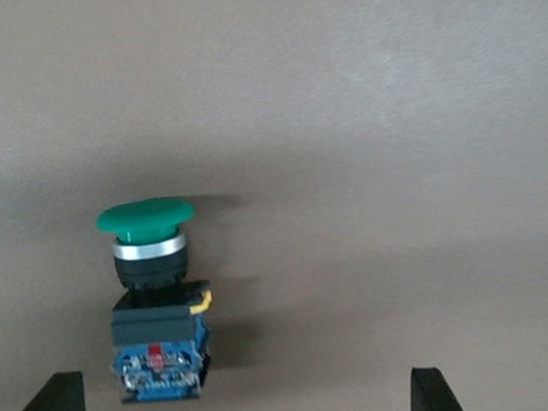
How much must you move, and which ways, to put your fingers on the button located at (154,299)? Head 4.2 centimeters left, 0.3 centimeters up and 6.2 centimeters forward.
